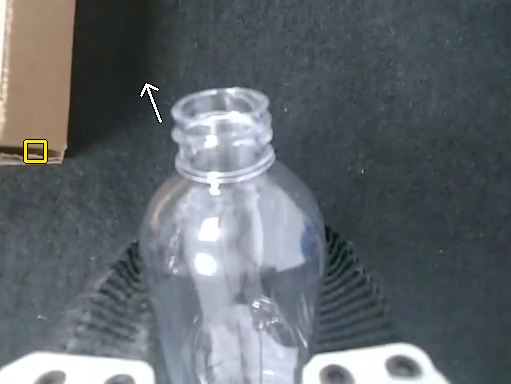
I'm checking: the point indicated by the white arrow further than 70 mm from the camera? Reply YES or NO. YES.
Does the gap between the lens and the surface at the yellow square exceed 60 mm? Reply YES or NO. YES.
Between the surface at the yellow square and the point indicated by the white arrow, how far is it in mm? 48 mm.
